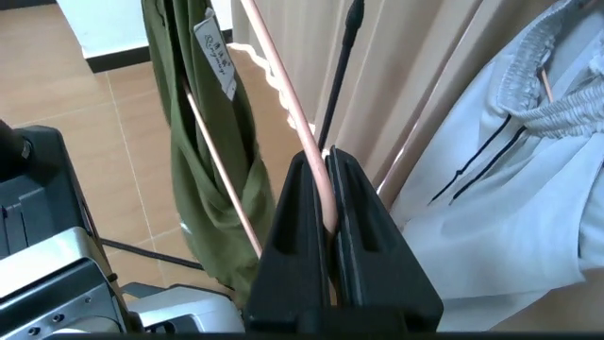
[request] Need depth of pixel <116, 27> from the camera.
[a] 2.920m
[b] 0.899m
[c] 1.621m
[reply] [c]
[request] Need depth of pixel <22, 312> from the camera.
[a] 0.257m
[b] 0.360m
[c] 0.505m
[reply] [b]
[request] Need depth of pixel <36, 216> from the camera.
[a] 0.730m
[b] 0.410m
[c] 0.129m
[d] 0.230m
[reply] [b]
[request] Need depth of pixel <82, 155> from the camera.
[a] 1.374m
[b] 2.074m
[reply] [a]
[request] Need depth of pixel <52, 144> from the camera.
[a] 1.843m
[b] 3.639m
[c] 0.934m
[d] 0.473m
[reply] [d]
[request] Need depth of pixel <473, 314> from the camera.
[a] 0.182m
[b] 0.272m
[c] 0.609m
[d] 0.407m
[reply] [d]
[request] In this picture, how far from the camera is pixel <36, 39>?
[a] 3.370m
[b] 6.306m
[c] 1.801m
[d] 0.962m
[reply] [c]
